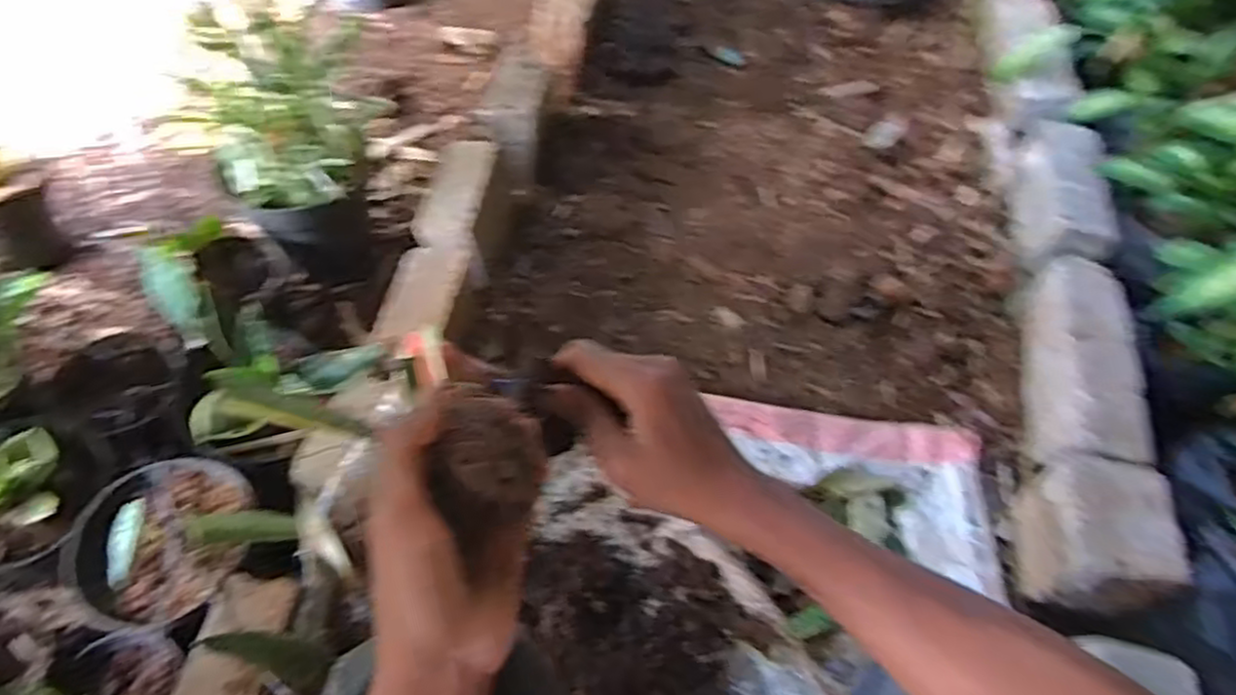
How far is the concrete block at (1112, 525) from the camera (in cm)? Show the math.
Edges: (1011, 538), (1185, 538)
Actual size ≈ 19.1 cm
Size in the image = 1185 - 1011 = 174 px
Focal length ≈ 740 px
Depth = focal length × actual size / size in the image = 740 × 19.1 / 174 = 81.2 cm
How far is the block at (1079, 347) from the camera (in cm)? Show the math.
Edges: (1081, 257), (1086, 453)
Actual size ≈ 25.3 cm
Size in the image = √((1086 - 1081)² + (453 - 257)²) = 196 px
Depth = focal length × actual size / size in the image = 740 × 25.3 / 196 = 95.5 cm
